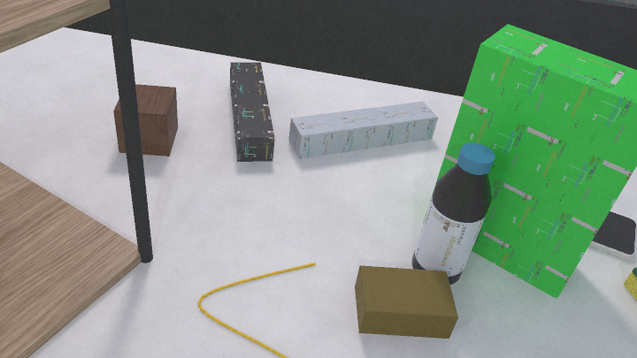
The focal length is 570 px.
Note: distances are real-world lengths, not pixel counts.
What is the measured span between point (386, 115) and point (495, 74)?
0.25 metres

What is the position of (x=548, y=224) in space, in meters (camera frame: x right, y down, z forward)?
(0.220, 0.043, 0.565)

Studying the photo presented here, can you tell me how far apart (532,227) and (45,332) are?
463 millimetres

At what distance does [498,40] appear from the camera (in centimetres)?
52.7

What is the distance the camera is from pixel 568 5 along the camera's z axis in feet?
3.17

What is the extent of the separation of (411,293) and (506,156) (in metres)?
0.16

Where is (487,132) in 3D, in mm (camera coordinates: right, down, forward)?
(161, -45, 557)

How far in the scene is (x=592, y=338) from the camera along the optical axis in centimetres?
56.8

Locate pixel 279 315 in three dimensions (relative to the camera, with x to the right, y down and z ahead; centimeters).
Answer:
(-3.8, 12.9, 54.4)

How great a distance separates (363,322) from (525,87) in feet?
0.84

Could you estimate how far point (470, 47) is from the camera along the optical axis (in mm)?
1037

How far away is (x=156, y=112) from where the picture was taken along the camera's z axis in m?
0.67

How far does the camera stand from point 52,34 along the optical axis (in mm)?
907

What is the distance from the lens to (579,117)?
0.50 m

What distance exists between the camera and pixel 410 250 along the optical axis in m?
0.63

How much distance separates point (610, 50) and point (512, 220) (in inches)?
22.69

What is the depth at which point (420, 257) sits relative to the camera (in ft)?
1.94
